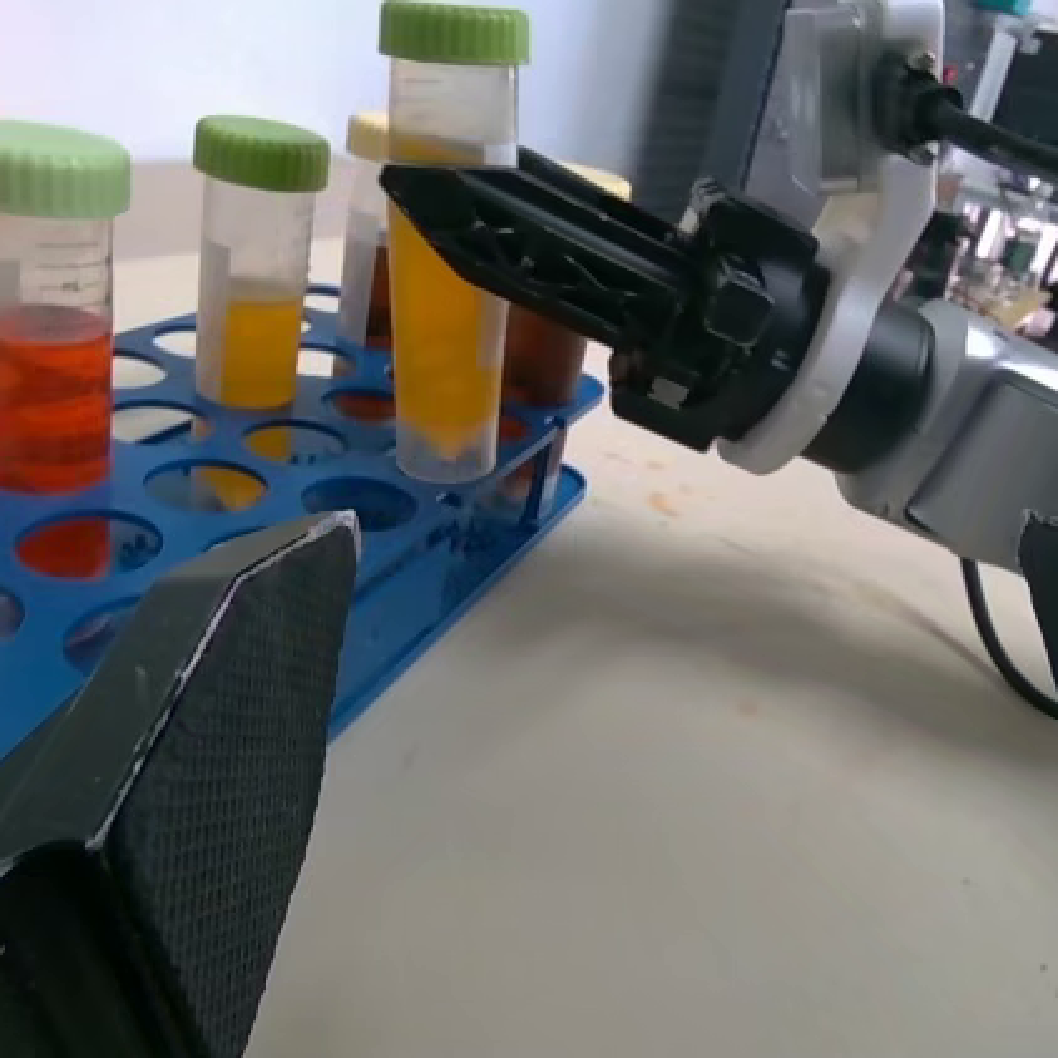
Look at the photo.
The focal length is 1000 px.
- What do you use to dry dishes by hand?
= A dish towel
- In the real world, how long is the yellow tube at (264,231) in inches?
= 3.1
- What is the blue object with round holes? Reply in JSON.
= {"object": "tube rack"}
- In the real world, how wide is the yellow tube at (264,231) in inches?
= 1.1
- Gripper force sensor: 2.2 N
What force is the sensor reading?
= 2.2 N
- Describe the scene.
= A robot arm with a black gripper is at a capped tube of yellow-orange liquid above a blue rack on a pale tabletop. Other tubes with green or cream caps hold red, yellow and dark brown liquids. The black fingers of another gripper show in the foreground.
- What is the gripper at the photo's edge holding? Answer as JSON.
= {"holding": null}
- What distance is the yellow tube at (264,231) from the camera at in inches?
= 10.1
